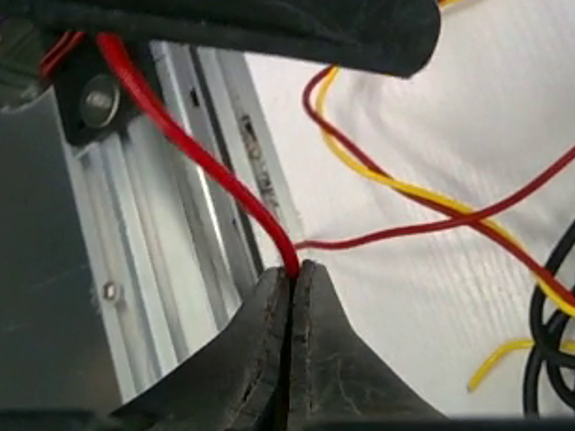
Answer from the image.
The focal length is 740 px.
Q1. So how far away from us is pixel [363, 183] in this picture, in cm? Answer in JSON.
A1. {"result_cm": 32.5}

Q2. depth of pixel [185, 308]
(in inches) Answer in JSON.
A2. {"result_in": 14.8}

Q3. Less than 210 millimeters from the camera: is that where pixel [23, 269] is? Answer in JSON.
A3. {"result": false}

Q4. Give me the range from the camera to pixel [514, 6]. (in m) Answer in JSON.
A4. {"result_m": 0.293}

